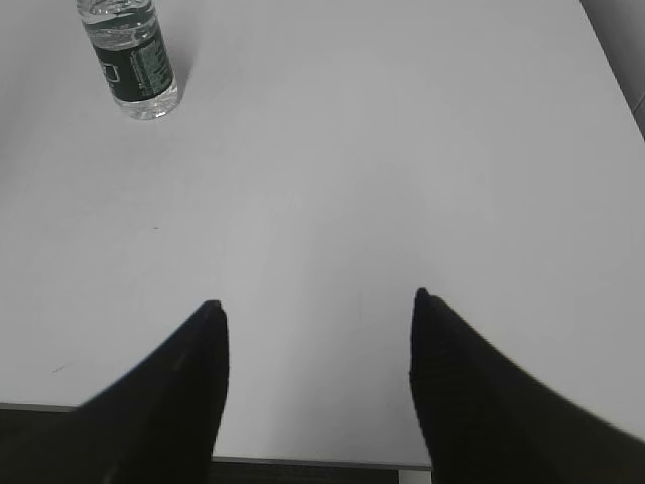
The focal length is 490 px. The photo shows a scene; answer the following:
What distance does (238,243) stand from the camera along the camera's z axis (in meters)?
0.386

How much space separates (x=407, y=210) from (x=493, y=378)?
32.7 cm

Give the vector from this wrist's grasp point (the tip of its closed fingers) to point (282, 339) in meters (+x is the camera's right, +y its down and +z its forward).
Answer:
(-0.028, 0.054, 0.220)

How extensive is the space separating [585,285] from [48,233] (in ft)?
1.345

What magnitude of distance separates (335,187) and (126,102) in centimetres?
20.0

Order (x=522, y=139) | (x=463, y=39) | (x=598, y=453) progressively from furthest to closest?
(x=463, y=39) > (x=522, y=139) > (x=598, y=453)

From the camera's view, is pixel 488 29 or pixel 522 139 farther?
pixel 488 29

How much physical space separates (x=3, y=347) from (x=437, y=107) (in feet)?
1.326

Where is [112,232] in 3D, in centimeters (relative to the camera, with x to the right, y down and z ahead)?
(-16.8, 0.7, 39.3)

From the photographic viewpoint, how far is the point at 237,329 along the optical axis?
1.133ft

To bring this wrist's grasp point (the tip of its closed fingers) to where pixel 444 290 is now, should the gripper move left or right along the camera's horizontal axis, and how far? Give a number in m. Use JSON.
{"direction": "right", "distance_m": 0.089}

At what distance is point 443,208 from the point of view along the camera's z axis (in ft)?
1.331

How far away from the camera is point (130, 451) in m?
0.063

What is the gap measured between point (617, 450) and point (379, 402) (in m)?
0.269

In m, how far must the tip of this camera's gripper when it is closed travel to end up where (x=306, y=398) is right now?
0.216

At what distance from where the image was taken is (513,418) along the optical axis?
2.79 inches

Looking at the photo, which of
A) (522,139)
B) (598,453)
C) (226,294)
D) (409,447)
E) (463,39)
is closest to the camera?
(598,453)

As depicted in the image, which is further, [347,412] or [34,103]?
[34,103]

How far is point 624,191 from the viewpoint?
41.5cm

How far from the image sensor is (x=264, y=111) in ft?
1.554

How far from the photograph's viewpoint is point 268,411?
1.030 feet

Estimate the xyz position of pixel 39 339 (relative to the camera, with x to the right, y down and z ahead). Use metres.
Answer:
(-0.195, 0.079, 0.342)

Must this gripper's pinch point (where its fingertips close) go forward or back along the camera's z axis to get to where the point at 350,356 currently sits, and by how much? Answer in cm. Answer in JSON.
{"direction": "forward", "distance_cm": 21.3}

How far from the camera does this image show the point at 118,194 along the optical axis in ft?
1.361

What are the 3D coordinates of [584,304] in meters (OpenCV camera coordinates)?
(0.185, 0.058, 0.356)

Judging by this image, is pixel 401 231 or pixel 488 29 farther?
pixel 488 29

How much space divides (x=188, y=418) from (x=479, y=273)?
1.036 feet
